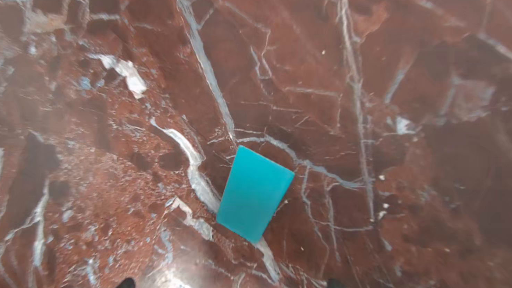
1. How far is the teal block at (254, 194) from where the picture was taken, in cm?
~12.3 centimeters
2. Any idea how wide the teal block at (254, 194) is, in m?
~0.029 meters
